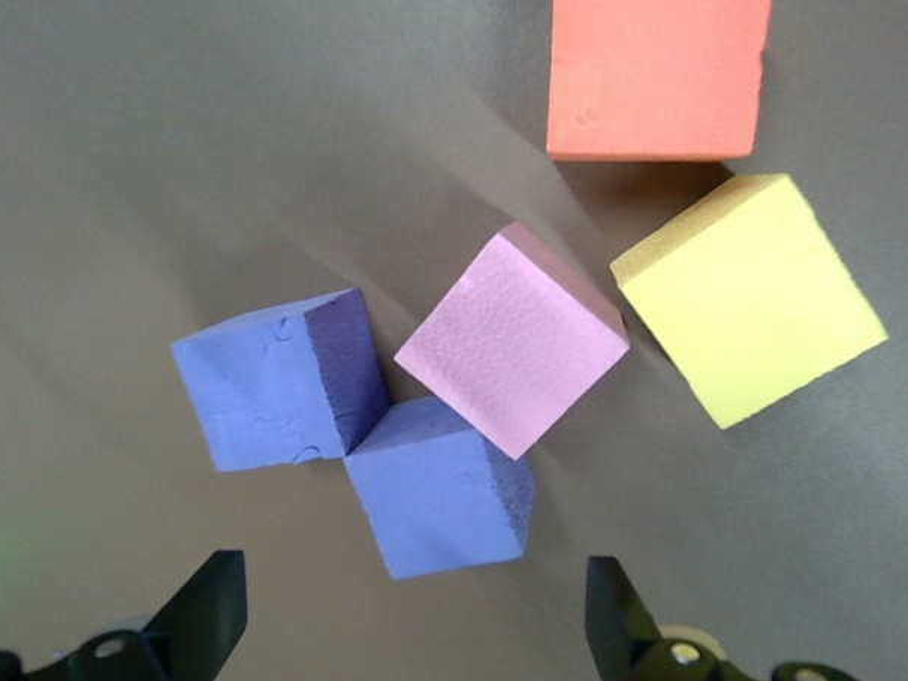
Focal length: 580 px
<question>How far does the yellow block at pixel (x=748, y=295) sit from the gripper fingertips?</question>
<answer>approx. 13.8cm</answer>
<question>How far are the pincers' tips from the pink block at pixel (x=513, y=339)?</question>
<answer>approx. 8.6cm</answer>
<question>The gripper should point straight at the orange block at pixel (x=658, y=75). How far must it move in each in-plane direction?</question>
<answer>right 7.2cm, then up 14.8cm</answer>
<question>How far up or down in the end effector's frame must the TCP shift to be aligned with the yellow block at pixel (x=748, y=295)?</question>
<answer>up 8.3cm</answer>
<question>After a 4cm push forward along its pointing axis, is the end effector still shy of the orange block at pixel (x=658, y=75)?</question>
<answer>no</answer>
